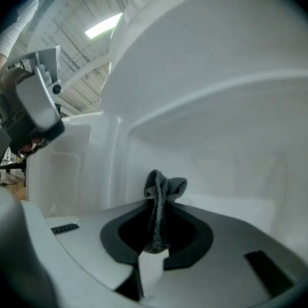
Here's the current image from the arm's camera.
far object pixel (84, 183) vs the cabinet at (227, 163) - The cabinet at (227, 163).
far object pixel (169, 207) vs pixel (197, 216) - Pixel (169, 207).
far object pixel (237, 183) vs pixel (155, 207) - Pixel (237, 183).
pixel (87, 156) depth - 0.112 meters.
